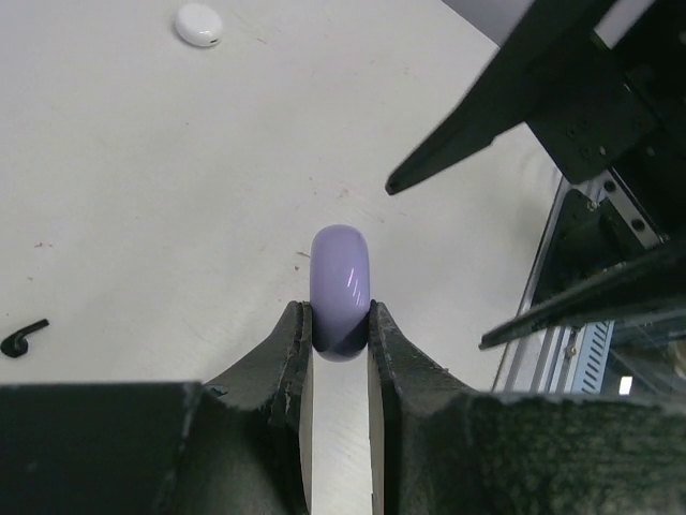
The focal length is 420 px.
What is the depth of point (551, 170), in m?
0.582
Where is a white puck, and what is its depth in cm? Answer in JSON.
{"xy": [198, 24], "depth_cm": 44.0}
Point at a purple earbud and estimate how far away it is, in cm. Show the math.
Position in the image: (339, 258)
Opposite edges: (339, 225), (339, 359)
Span in pixels = 359 - 225 = 134 px
Physical span: about 4.6 cm
Depth = focal length * physical span / span in pixels = 420 * 4.6 / 134 = 14.4 cm
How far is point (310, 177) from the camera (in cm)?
43.8
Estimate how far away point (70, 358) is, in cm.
30.9
